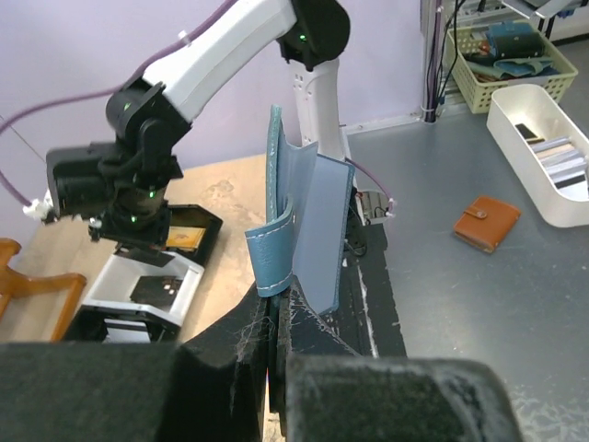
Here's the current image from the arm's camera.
Range to point (x=349, y=238)?
Answer: Approx. 70.0 cm.
Range to point (x=259, y=125)?
Answer: Approx. 92.6 cm.
Range to point (x=107, y=419)?
Answer: Approx. 2.9 cm.
Range to point (x=329, y=52)?
Answer: Approx. 46.2 cm.
Range to point (x=450, y=83)?
Answer: Approx. 94.4 cm.
Range to point (x=194, y=294)?
Answer: Approx. 70.2 cm.
